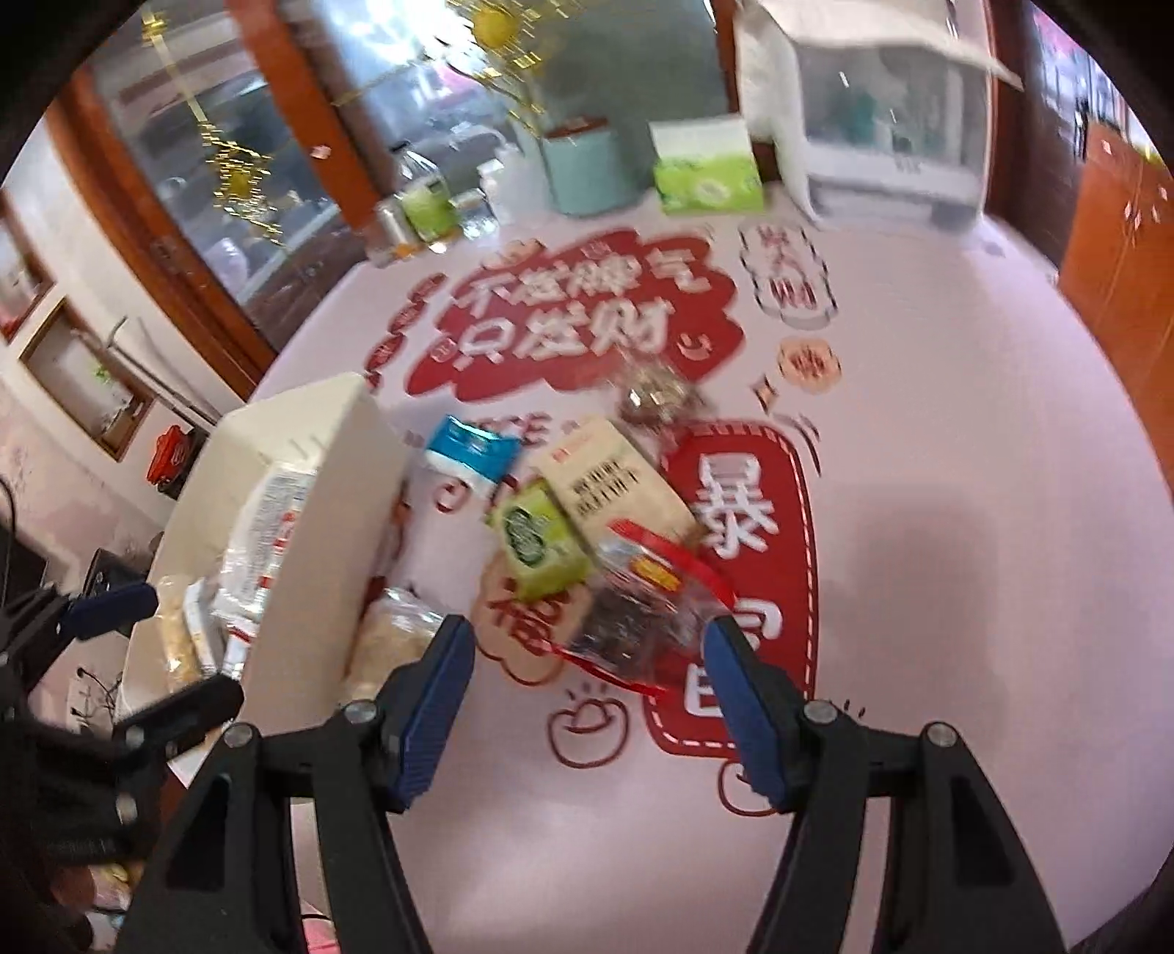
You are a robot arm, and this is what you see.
<question>Is the width of the green packet at x=548, y=558 larger than 1 inch?
A. Yes
B. No</question>
<answer>A. Yes</answer>
<question>Ignoring horizontal offset, is the teal canister at x=593, y=180 down or up from the blue packet at x=462, y=452 in the frame?
A. up
B. down</question>
<answer>A. up</answer>
<question>Pick up or down. In the frame, which way is the teal canister at x=593, y=180 from the green packet at x=548, y=558?
A. down
B. up</question>
<answer>B. up</answer>
